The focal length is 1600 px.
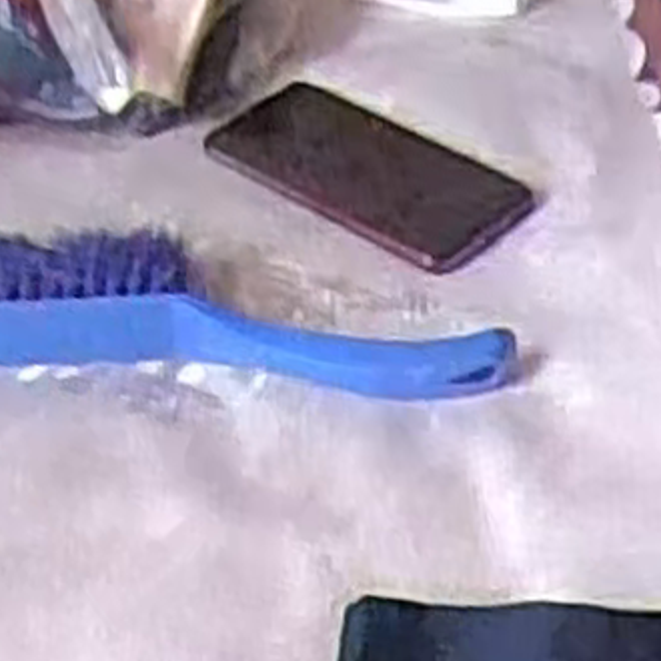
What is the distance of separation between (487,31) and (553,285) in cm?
23.4

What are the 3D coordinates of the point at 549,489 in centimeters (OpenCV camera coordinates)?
(8.7, 6.3, 62.8)

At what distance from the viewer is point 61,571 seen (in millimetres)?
620

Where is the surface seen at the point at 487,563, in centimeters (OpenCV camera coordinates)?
(6.0, 8.9, 60.3)

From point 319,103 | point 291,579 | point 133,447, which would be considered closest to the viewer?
point 291,579

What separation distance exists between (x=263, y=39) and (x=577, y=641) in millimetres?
479

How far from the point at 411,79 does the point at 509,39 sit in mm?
64

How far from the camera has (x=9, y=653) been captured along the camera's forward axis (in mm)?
580

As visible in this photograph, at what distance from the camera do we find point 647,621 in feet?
1.786

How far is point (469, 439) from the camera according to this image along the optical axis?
2.173 ft

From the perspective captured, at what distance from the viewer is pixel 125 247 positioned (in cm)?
74.8

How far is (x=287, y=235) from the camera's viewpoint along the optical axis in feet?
2.631

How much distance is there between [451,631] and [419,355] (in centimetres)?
16.5

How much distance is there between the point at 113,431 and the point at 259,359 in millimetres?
74

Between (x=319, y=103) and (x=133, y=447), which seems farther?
(x=319, y=103)

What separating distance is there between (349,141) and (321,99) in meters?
0.032

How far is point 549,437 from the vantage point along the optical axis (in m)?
0.657

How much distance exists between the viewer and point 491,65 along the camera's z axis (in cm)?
91.2

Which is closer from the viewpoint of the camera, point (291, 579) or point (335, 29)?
point (291, 579)

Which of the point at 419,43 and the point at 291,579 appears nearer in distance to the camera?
the point at 291,579

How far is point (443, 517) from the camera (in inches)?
24.67

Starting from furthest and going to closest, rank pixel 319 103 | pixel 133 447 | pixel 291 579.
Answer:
pixel 319 103
pixel 133 447
pixel 291 579

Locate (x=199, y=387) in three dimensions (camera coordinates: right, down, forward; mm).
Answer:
(-59, 26, 717)
